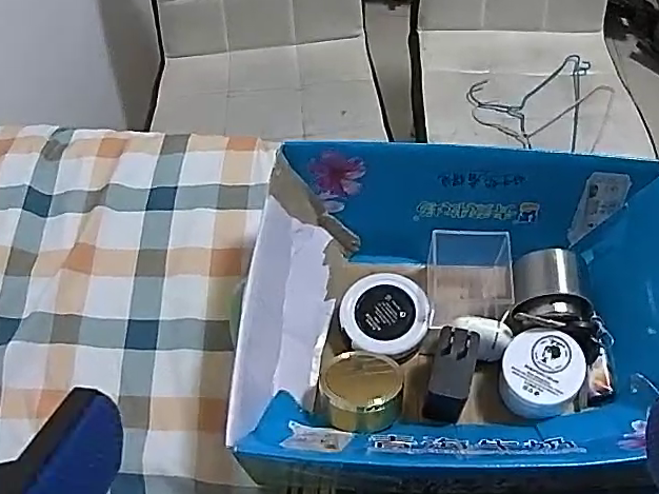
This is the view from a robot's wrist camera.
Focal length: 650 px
- If the gripper drifted off the steel cup and ended up over the black adapter, which way did it drift, left or right?
- Left
- To slip past the white jar at (541, 368) without contact, should the gripper travel along the right or left part of the frame?
- Left
- Suppose the image is rotated 180 degrees. Which of the steel cup or the white jar at (541, 368) would end up nearer the bottom edge?
- The steel cup
- Coming at the black-lidded jar at (383, 313) from the side opposite the white jar at (541, 368): is that the left or right in the camera image?
- Left
- In the camera image, is it false that the black-lidded jar at (383, 313) isn't on the steel cup's right?
- No
- Which half of the photo could you skip when looking for the black adapter, right or left?
- Left
